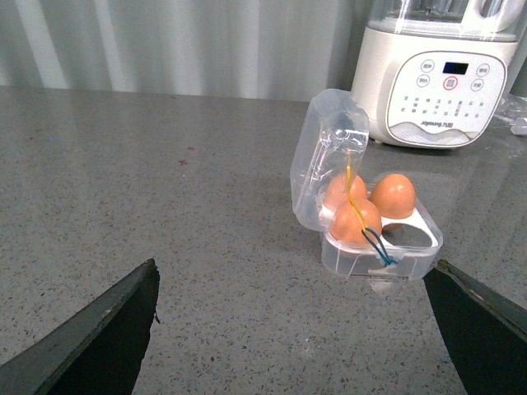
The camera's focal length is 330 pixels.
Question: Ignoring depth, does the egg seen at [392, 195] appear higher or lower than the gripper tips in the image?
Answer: Higher

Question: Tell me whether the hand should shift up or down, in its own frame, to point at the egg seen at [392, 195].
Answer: Down

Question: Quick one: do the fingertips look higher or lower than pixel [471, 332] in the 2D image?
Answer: Higher

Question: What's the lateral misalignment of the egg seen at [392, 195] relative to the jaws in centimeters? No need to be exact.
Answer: 11cm right

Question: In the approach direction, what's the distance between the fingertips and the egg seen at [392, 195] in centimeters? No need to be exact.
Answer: About 18cm

